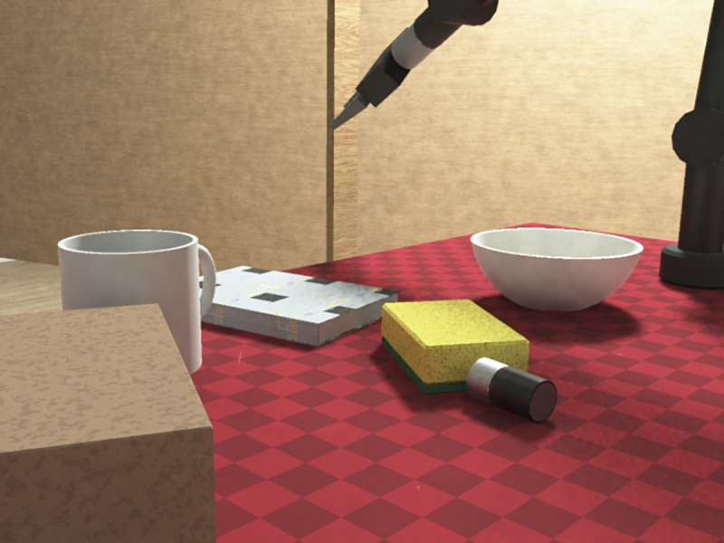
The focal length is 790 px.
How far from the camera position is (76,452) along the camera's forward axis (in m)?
0.288

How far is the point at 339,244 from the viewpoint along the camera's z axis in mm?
2557

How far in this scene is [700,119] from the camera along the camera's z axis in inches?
30.45

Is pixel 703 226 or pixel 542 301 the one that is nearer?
pixel 542 301

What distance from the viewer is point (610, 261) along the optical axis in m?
0.663

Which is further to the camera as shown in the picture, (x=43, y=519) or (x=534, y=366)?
(x=534, y=366)

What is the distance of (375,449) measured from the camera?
0.426m

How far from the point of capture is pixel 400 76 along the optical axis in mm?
1004

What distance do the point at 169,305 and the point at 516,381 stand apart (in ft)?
0.733

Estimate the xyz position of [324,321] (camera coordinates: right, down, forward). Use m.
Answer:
(-0.029, 0.038, 0.603)

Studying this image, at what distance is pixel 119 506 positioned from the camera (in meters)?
0.297

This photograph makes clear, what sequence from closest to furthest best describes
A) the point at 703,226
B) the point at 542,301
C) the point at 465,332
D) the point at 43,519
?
the point at 43,519 < the point at 465,332 < the point at 542,301 < the point at 703,226

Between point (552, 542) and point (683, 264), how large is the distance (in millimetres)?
535

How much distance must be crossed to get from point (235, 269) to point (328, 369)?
10.27 inches

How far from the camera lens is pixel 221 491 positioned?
1.241 feet

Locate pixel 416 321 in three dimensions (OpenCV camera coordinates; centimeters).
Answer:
(3.8, 3.5, 55.4)

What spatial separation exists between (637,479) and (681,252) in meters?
0.468
